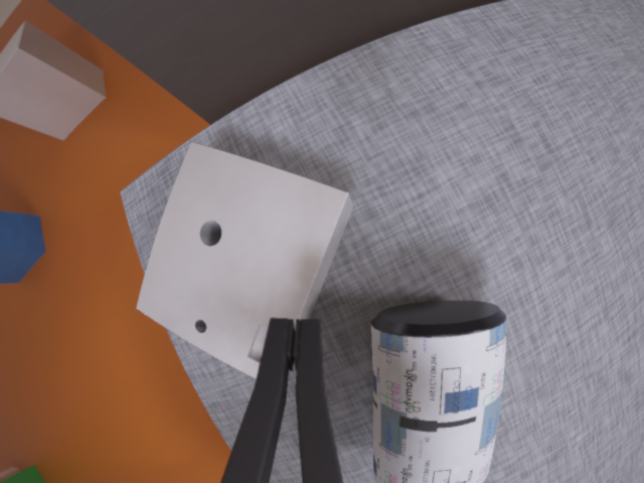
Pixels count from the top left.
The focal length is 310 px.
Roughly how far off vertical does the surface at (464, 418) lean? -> About 81 degrees.
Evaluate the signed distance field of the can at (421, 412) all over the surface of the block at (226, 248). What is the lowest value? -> About 4 centimetres.
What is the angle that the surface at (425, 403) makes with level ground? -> About 21 degrees.
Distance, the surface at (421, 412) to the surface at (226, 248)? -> About 13 centimetres.
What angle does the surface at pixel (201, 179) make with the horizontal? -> About 0 degrees.
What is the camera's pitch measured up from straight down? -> About 9 degrees.
